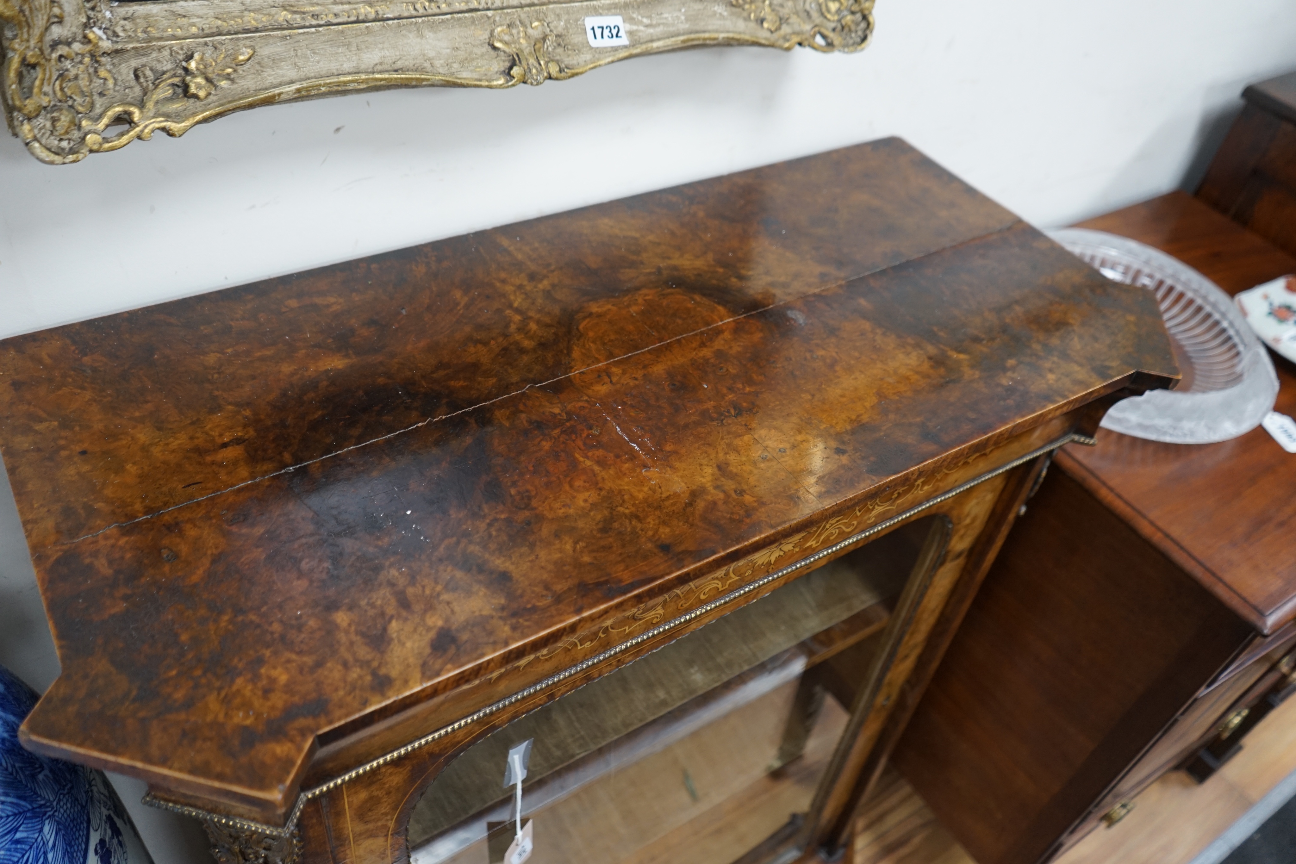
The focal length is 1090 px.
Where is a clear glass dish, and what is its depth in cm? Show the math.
Position in the image: (1194, 339)
Endpoints: (1100, 231), (1240, 433)
Span in the image = √((1240 − 1100)² + (433 − 231)²) = 246 px
Actual span ≈ 31.8 cm
Distance from the camera = focal length × actual span ÷ span in the image = 1090 × 31.8 ÷ 246 = 140.9 cm
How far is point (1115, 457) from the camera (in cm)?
132.4
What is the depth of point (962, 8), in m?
1.346
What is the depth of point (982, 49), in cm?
141.7
